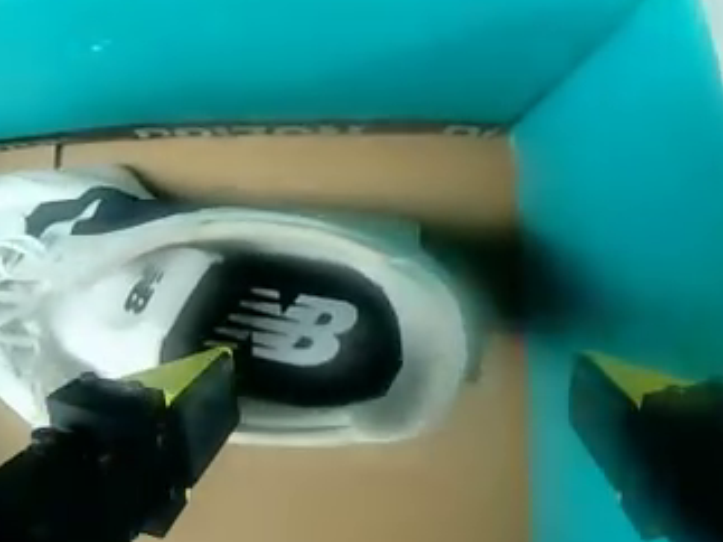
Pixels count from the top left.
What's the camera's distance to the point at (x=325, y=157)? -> 22.7 cm.
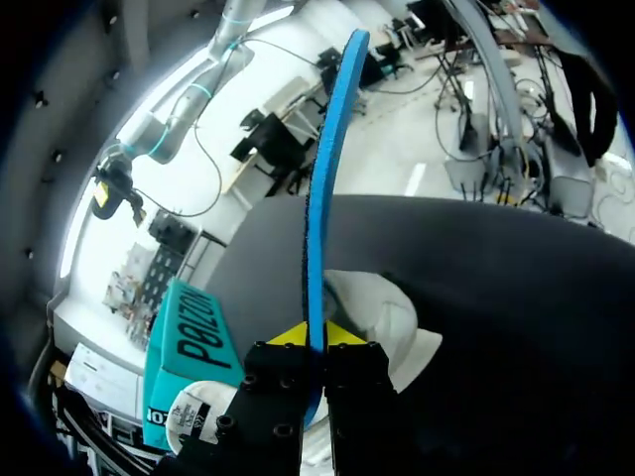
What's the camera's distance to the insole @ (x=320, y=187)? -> 7.5 cm.
